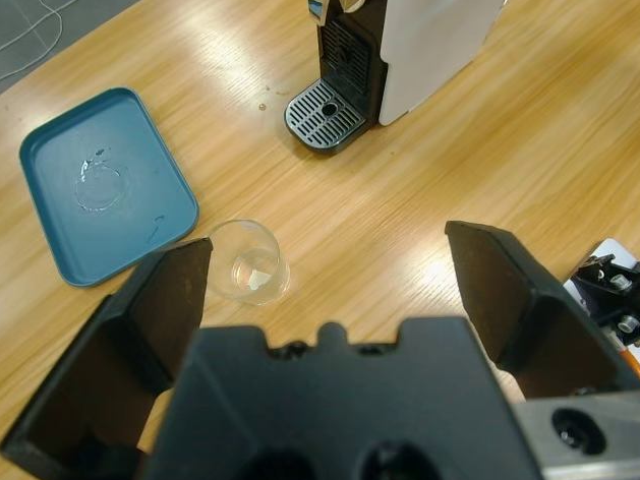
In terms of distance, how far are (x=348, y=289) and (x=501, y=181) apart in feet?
0.745

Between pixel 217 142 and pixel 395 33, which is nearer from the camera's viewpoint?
pixel 395 33

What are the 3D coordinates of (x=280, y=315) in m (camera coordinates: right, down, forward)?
(-0.044, 0.083, 0.328)

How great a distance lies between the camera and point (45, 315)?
34.0cm

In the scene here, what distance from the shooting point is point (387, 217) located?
14.04 inches

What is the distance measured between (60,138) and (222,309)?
32.2cm

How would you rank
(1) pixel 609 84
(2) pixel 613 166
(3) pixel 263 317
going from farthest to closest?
(1) pixel 609 84 > (2) pixel 613 166 > (3) pixel 263 317

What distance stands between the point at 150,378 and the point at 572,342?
0.106 meters

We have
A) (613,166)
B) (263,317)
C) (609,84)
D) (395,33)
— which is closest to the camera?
(395,33)

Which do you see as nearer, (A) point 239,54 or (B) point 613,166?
(B) point 613,166

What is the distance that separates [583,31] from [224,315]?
0.628 m

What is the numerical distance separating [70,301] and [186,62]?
1.125ft

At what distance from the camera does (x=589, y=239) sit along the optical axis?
1.100 ft

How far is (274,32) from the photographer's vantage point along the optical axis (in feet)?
1.473

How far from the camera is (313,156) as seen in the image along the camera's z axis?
386 mm

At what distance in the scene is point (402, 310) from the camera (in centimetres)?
32.3

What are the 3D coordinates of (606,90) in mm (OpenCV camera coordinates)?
(385, -202, 395)

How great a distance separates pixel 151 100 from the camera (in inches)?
16.64

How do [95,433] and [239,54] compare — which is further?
[239,54]

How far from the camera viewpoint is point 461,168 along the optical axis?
37.1 centimetres

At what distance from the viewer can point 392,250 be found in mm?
344

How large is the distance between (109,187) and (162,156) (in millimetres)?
74

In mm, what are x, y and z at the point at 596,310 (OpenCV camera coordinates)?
(282, 72, 292)
